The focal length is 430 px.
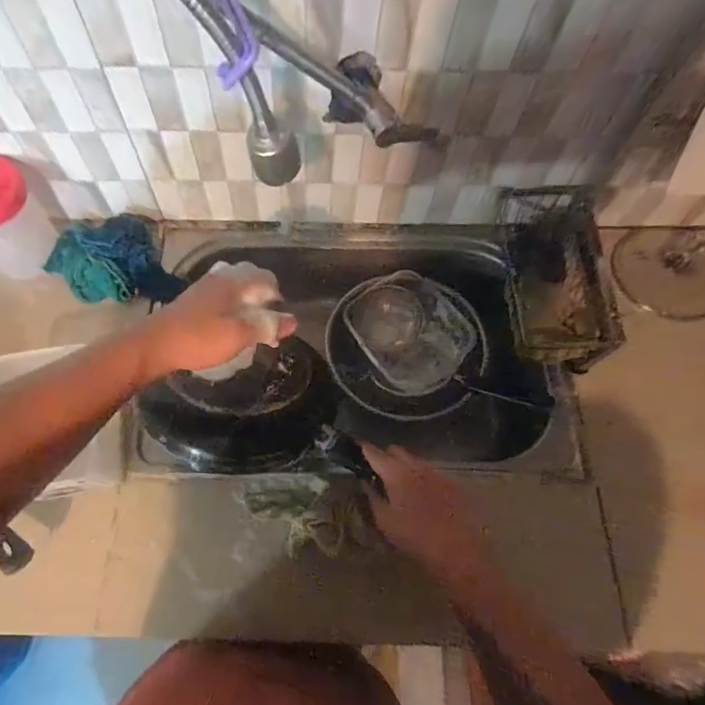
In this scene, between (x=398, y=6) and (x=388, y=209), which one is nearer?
(x=398, y=6)

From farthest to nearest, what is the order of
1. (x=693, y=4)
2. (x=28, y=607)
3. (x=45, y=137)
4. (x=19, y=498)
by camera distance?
(x=45, y=137), (x=693, y=4), (x=28, y=607), (x=19, y=498)

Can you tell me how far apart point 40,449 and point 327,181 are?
51.7 cm

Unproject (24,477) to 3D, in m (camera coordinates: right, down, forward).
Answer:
(-0.203, 0.077, 0.238)

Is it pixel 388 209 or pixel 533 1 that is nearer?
pixel 533 1

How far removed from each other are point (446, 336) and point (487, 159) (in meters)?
0.248

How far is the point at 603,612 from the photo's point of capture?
50.3 cm

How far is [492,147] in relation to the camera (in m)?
0.615

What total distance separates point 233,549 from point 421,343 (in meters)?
0.429

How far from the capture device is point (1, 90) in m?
0.490

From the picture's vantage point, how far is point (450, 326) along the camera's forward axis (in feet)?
2.324

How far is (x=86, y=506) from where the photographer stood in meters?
0.481

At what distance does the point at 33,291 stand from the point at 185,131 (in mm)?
361

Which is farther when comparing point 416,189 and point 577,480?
point 416,189

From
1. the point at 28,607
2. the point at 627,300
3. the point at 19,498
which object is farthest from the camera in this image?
the point at 627,300

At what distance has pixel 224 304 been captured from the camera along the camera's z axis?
1.136ft

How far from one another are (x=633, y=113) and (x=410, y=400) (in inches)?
17.34

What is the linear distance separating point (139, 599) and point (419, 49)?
2.243ft

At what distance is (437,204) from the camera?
687 millimetres

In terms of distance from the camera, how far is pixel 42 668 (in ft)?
3.451

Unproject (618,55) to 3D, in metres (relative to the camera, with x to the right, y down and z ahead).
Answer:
(0.277, -0.310, 0.529)

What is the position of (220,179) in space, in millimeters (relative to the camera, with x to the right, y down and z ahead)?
(-192, -242, 625)

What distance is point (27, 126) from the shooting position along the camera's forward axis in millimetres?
535
